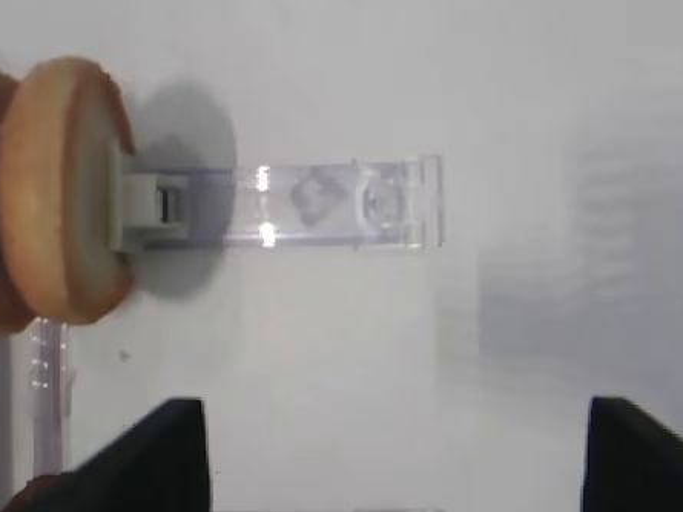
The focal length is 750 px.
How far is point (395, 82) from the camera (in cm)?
31.1
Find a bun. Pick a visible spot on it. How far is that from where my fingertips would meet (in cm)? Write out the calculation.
Where the fingertips would meet: pixel (394, 445), depth ≈ 12.2 cm
Bun: pixel (63, 120), depth ≈ 23.5 cm
Ahead = object depth - fingertip depth = 23.5 - 12.2 = 11.3 cm
Right of the fingertips ≈ -10.3 cm
Down from the fingertips ≈ -7.8 cm
Straight-line distance = √(ahead² + right² + down²) = √(11.3² + (-10.3)² + (-7.8)²) = 17.2 cm
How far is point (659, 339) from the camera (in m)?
0.30
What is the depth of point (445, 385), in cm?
31.5
